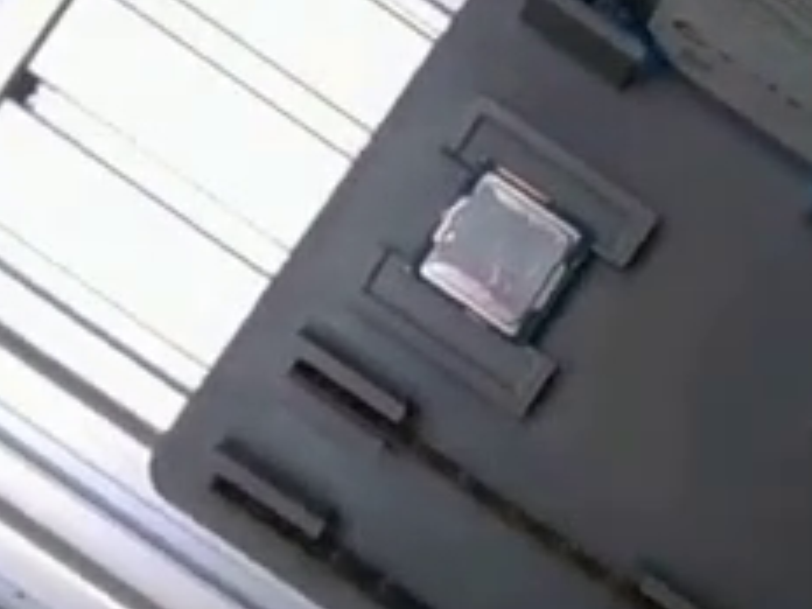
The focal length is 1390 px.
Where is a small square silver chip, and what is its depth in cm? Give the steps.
Location: (498, 257)
Endpoints: (464, 310), (540, 196)
Size in the image = √((540 - 464)² + (310 - 196)²) = 137 px
Real size ≈ 3.5 cm
Depth = focal length · real size / size in the image = 1390 · 3.5 / 137 = 35.5 cm
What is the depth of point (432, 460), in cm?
36.8
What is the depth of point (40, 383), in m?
0.377
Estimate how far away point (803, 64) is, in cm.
29.8
